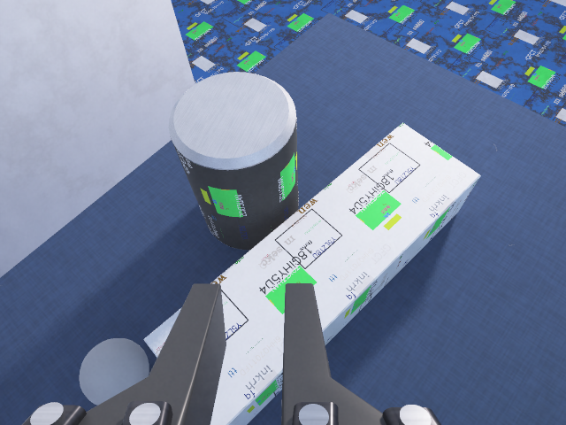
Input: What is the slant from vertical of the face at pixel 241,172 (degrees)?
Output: Approx. 1°
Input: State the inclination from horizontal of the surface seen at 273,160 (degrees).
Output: Approx. 89°
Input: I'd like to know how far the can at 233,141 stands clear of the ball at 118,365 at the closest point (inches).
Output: Approx. 3.5 in
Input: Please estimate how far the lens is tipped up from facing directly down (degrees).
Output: Approx. 30°
